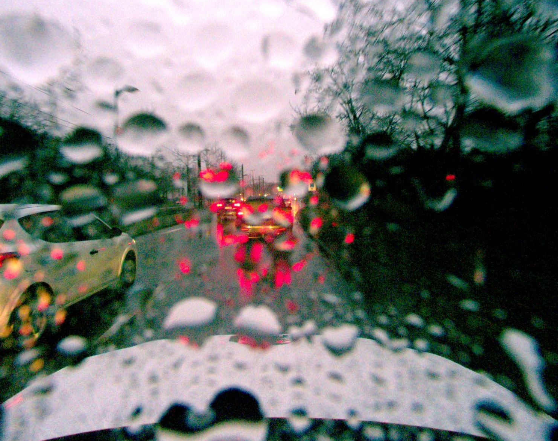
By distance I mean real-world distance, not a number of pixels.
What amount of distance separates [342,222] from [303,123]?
7.66m

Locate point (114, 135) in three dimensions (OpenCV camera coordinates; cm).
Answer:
(-1845, -943, 3937)

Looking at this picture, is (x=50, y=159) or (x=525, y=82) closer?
(x=525, y=82)

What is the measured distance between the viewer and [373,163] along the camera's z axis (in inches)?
1069

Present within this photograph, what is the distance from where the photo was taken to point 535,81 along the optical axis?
5981 millimetres

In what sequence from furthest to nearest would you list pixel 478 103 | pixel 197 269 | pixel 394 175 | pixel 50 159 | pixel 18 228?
pixel 394 175 > pixel 478 103 > pixel 50 159 > pixel 197 269 > pixel 18 228

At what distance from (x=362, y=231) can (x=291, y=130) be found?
33.1 ft

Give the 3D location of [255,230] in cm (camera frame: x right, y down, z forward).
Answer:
(-72, 30, 1111)

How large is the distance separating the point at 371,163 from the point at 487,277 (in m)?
22.8

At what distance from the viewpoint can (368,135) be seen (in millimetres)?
23780

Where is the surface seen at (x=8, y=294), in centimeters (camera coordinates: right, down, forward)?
(-249, 67, 325)

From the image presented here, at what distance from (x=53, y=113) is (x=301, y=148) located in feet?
147

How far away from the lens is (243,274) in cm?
1096

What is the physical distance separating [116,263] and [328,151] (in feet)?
164

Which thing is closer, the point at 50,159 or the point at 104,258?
the point at 104,258

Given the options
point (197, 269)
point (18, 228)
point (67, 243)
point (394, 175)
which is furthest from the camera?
point (394, 175)

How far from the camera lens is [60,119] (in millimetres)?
10862

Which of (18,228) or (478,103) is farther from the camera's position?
(478,103)

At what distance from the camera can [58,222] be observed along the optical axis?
4038mm

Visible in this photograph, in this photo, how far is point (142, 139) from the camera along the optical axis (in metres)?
20.6

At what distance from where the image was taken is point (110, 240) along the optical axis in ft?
18.1

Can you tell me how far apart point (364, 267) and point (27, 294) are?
5.54 m

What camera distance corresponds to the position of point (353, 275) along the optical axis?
6812 mm
